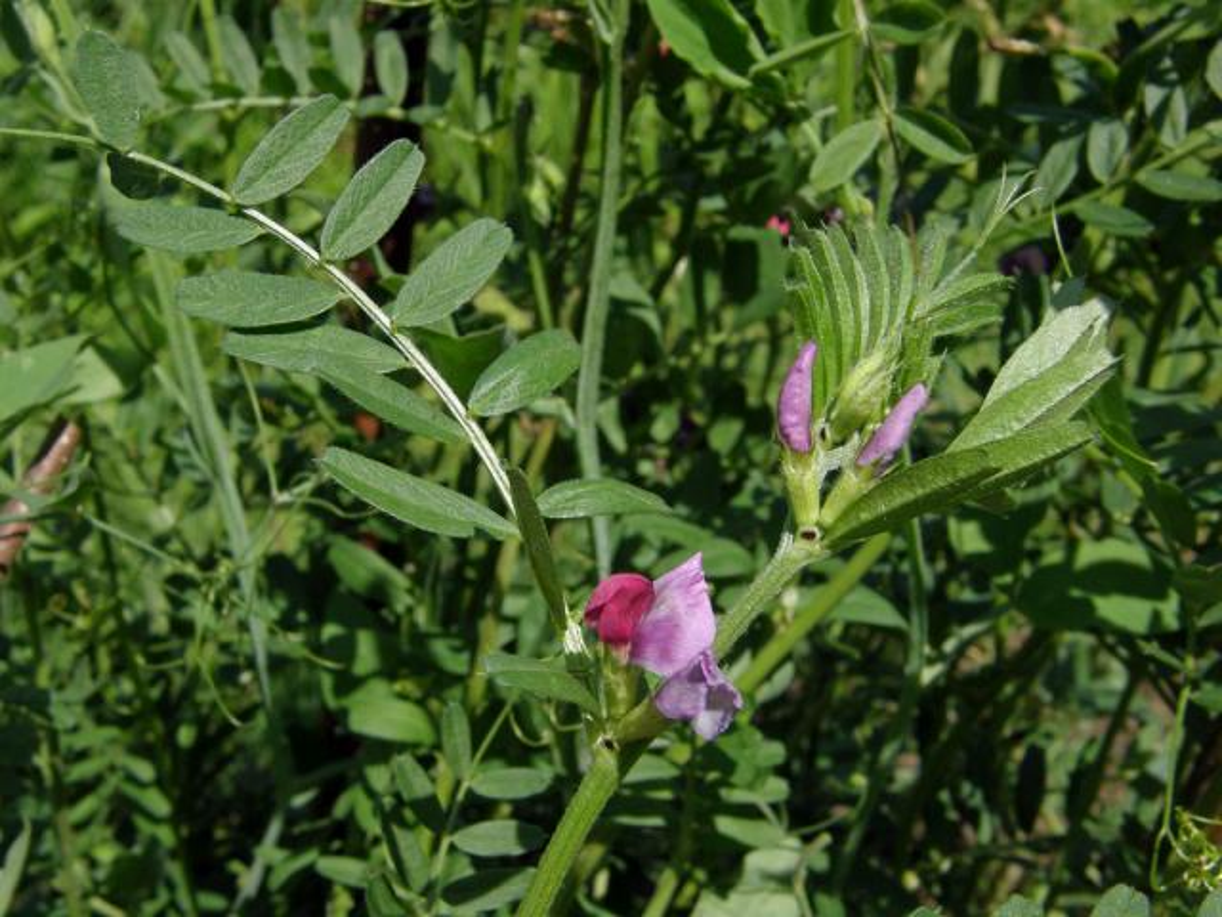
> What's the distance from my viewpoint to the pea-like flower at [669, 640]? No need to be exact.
0.29 metres
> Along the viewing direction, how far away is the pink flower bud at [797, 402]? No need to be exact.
0.29 metres
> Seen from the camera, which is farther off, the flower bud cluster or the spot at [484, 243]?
the spot at [484, 243]
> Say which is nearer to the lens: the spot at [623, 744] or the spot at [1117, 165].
the spot at [623, 744]
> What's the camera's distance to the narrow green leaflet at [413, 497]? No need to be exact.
0.32 metres
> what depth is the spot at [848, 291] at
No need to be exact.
0.31 metres
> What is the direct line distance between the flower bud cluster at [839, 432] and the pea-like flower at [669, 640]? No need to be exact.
0.03 metres
